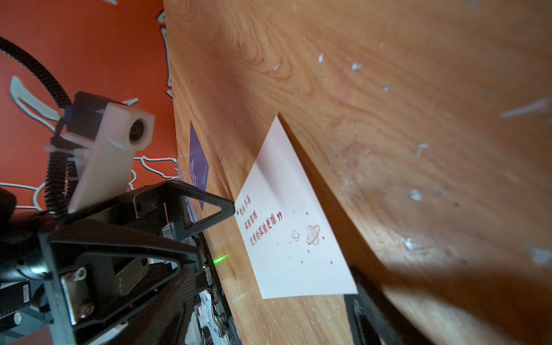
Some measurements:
Prompt: does the tool need to go right to center on the card seen at (294,252)
Return a boolean.
Response: True

Prompt: What advance is still needed to bring the fingertips level with the card seen at (294,252)? Tell me briefly.
Response: Estimated 3.5 centimetres.

